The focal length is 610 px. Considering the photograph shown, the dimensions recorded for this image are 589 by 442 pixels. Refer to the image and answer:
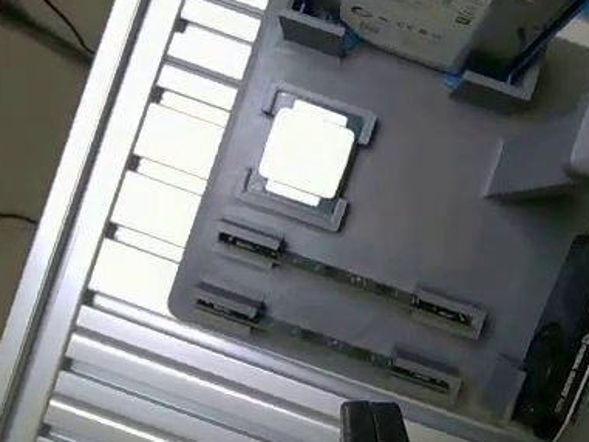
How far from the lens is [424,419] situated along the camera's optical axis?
331 mm

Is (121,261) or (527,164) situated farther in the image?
(121,261)

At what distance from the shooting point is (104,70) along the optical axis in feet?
1.125

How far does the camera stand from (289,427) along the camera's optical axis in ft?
1.099

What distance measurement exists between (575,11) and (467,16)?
45 millimetres

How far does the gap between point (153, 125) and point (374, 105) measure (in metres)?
0.122

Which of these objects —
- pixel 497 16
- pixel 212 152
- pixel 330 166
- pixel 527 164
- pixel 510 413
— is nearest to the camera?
pixel 497 16

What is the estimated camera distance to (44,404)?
34.5cm

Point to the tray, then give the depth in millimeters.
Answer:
(447,224), 320 millimeters

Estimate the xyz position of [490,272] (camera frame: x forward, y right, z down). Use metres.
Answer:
(0.318, 0.105, 0.028)

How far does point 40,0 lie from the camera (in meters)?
1.280

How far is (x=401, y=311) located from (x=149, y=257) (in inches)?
5.58

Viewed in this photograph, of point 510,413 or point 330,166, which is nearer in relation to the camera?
point 510,413

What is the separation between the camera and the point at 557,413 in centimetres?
24.8

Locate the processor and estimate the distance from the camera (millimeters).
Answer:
(306, 158), 312 millimeters

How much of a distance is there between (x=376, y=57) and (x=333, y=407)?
19.1cm

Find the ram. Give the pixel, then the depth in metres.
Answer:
(348, 278), 0.322 metres

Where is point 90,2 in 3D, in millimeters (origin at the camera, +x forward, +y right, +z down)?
(1271, -413, -444)

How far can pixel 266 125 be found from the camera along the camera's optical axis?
12.89 inches

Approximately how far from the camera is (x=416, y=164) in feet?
1.056
